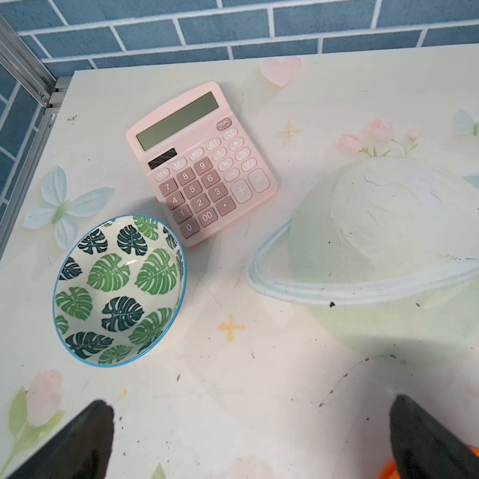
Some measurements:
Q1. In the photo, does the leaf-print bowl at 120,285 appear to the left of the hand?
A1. Yep

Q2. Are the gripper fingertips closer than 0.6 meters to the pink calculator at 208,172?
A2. Yep

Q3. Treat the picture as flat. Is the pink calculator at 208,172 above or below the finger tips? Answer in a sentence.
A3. In the picture, the pink calculator at 208,172 is above the finger tips.

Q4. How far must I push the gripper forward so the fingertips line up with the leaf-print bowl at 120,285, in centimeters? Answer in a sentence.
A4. Along where the gripper points, the separation between its tips and the leaf-print bowl at 120,285 is 18.1 centimeters.

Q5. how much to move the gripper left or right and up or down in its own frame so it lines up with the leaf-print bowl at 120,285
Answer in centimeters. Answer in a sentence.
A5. The sideways and vertical offset from the gripper's axis to the leaf-print bowl at 120,285 is 13.0 centimeters to the left and 8.8 centimeters down.

